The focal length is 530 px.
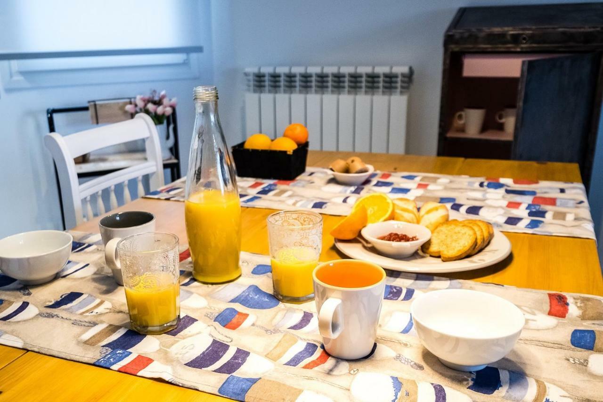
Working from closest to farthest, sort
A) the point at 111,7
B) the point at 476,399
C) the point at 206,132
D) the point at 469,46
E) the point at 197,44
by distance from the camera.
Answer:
the point at 476,399 < the point at 206,132 < the point at 469,46 < the point at 111,7 < the point at 197,44

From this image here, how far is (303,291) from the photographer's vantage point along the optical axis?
0.80 metres

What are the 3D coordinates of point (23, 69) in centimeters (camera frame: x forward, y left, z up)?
(247, 130, 62)

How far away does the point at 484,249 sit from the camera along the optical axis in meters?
0.98

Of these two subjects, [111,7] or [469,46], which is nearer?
[469,46]

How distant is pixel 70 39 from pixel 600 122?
8.88ft

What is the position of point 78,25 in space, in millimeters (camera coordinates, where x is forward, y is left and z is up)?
(2672, 1124, 885)

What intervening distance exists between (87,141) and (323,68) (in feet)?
6.22

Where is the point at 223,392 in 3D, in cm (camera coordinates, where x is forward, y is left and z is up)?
(60, 9, -22)

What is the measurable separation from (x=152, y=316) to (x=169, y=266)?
0.07 meters

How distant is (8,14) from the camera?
2395 millimetres

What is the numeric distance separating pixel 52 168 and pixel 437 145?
192 cm

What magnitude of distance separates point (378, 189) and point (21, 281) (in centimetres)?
90

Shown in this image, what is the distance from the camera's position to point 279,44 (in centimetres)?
323

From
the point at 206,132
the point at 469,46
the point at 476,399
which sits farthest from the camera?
the point at 469,46

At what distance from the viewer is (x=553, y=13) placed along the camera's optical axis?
2.46 meters

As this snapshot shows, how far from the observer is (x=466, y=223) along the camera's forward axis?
1013mm

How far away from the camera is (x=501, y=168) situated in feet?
5.49

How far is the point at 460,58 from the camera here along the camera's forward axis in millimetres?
2703

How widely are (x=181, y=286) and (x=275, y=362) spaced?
0.90ft

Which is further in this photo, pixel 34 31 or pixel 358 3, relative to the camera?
pixel 358 3

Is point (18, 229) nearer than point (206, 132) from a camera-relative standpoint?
No

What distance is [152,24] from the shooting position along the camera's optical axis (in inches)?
119
